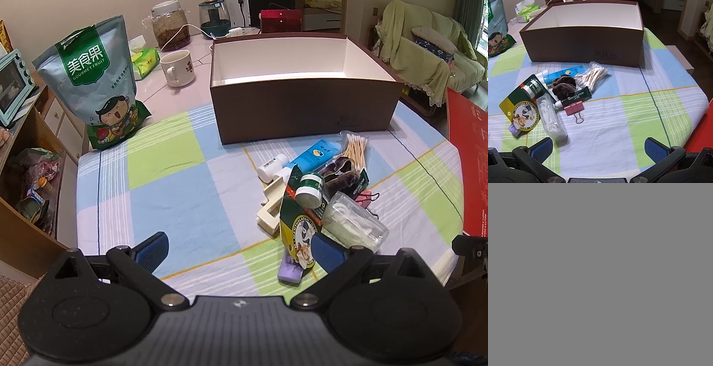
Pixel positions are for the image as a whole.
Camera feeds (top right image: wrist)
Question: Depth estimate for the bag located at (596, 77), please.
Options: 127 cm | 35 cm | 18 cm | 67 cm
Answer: 35 cm

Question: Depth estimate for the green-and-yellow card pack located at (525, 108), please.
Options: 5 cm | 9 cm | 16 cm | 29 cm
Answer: 29 cm

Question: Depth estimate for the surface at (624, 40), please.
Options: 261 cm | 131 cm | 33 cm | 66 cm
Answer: 33 cm

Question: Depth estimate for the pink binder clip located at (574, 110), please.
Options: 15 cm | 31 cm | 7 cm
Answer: 31 cm

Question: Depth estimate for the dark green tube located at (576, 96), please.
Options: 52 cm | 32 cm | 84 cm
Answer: 32 cm

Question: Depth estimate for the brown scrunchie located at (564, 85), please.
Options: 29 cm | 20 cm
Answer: 29 cm

